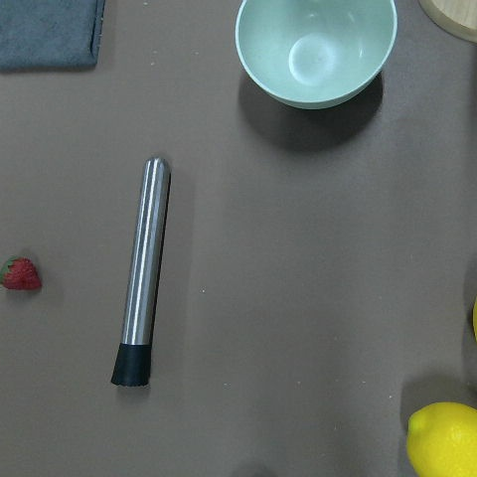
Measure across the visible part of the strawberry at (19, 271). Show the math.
Real span: about 3.1 cm
Edge pixels: (19, 256), (19, 289)
Span in pixels = 289 - 256 = 33 px
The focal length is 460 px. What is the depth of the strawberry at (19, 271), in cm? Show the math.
Depth = focal length * real span / span in pixels = 460 * 3.1 / 33 = 43.2 cm
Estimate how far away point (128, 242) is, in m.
0.439
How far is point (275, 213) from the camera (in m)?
0.421
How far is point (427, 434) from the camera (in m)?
0.331
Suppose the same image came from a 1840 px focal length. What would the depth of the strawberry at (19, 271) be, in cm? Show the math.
Depth = focal length * real span / span in pixels = 1840 * 3.1 / 33 = 172.8 cm
